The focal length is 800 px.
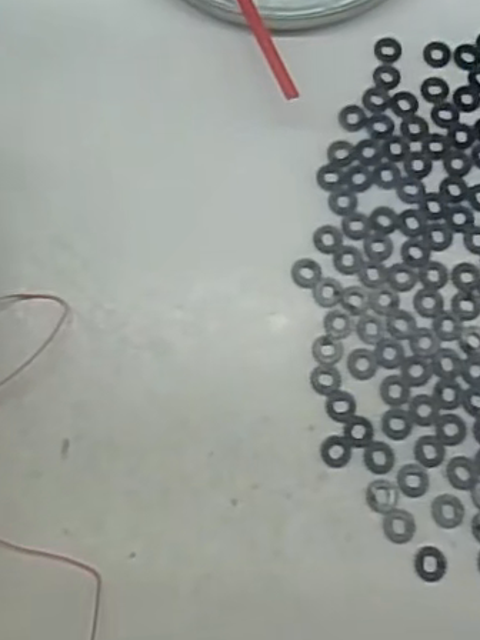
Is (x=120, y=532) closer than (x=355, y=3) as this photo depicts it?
Yes

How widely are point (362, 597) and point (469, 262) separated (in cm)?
11.8

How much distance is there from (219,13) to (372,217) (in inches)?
3.95

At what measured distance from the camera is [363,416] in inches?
10.91

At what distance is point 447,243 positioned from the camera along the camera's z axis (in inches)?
11.26

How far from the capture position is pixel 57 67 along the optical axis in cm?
30.5

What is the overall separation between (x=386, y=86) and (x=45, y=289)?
0.147 m

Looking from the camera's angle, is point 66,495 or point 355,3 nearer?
point 66,495

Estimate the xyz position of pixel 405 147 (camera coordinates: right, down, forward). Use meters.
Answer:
(0.062, -0.064, 0.292)

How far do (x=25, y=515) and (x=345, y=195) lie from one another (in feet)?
0.512

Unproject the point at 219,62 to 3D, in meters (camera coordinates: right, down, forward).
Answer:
(-0.008, -0.099, 0.298)

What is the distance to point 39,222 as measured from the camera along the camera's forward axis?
0.292 metres

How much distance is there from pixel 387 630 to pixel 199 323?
0.115 m

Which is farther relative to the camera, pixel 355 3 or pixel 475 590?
pixel 355 3

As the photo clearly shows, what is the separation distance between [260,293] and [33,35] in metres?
0.138

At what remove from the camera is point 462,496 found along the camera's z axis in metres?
0.271

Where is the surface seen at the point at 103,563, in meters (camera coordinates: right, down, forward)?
(-0.044, 0.078, 0.270)

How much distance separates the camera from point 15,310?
0.285 meters

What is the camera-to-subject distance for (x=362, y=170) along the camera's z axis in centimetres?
29.1

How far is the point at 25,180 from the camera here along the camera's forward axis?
29.5cm

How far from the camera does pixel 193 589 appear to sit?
0.879 ft
